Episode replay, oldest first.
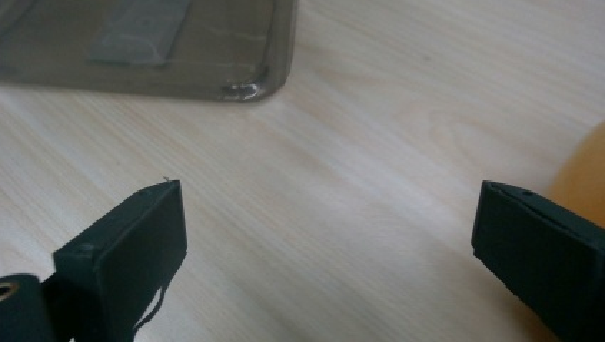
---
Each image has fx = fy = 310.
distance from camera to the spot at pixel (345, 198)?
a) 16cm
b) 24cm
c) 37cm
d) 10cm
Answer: a) 16cm
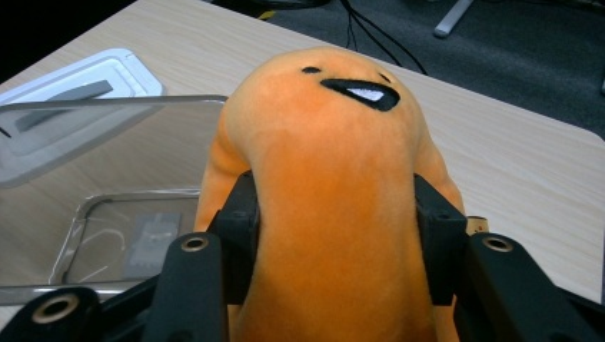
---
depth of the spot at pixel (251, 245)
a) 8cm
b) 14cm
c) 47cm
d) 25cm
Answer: a) 8cm
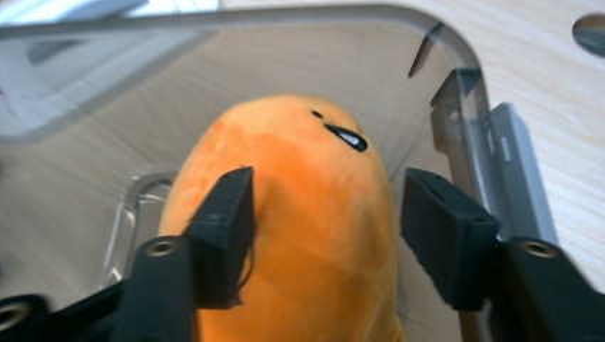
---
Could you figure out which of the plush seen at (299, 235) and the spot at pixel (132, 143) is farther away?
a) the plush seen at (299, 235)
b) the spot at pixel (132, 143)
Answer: b) the spot at pixel (132, 143)
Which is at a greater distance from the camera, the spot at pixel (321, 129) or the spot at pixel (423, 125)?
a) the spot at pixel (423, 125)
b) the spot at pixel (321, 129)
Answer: a) the spot at pixel (423, 125)
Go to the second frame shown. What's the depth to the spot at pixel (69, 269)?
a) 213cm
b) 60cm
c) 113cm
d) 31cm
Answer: d) 31cm
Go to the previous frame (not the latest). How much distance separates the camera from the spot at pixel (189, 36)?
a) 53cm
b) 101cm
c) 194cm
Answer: a) 53cm
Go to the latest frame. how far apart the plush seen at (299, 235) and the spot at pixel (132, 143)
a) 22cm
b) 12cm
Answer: a) 22cm
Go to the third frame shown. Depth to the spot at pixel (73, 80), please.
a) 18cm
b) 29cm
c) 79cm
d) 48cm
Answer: b) 29cm
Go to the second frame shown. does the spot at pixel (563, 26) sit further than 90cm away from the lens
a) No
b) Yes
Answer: b) Yes
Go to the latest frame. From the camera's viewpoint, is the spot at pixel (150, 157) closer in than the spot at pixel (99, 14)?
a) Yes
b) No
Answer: a) Yes
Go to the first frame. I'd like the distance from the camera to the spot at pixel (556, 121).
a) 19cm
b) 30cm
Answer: a) 19cm
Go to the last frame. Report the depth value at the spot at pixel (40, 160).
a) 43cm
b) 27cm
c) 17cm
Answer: b) 27cm
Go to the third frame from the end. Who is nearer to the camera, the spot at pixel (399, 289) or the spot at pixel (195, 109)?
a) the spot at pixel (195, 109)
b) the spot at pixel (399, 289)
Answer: b) the spot at pixel (399, 289)
